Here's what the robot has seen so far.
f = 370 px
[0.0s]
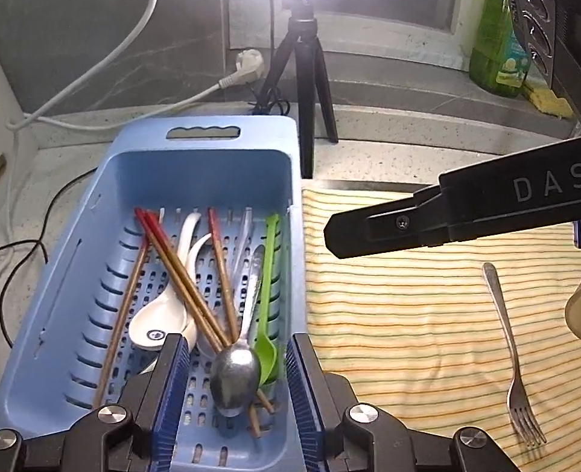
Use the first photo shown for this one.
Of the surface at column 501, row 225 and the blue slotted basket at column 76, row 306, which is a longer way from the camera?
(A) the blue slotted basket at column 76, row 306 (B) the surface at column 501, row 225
A
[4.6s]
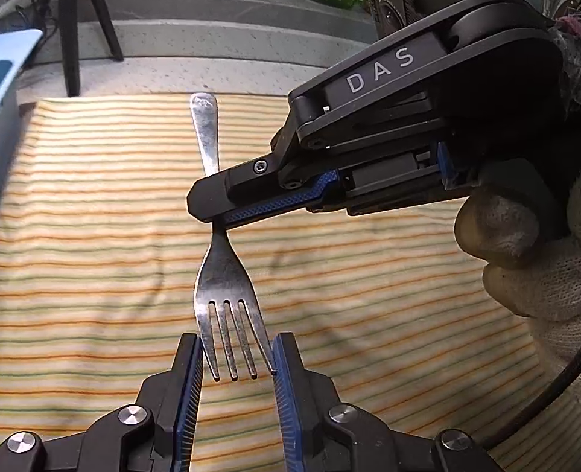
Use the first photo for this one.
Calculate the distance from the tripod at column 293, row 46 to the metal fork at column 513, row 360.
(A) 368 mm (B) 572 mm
A
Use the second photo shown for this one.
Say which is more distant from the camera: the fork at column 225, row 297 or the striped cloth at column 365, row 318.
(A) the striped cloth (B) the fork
A
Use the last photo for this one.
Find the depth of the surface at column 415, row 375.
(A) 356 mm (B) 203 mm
B
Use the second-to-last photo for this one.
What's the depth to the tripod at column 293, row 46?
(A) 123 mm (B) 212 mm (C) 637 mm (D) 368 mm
D
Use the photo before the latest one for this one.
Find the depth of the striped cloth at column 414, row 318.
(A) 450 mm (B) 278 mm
B
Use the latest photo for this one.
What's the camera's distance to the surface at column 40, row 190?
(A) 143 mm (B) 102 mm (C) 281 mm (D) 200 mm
D
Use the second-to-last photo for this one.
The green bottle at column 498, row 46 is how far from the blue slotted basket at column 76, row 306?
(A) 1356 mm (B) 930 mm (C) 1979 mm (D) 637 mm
D
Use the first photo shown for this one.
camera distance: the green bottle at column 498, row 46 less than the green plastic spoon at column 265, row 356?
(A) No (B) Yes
A
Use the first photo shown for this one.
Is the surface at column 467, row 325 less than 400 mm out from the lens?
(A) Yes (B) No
A
